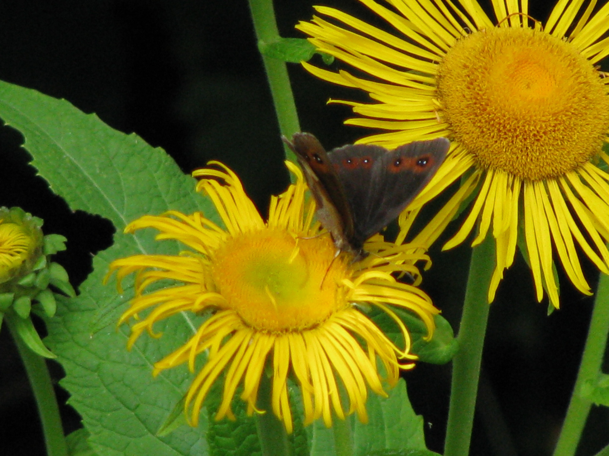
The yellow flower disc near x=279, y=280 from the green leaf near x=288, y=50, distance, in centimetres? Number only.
4.7
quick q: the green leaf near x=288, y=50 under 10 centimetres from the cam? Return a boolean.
False
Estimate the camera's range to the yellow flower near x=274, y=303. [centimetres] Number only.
22.3
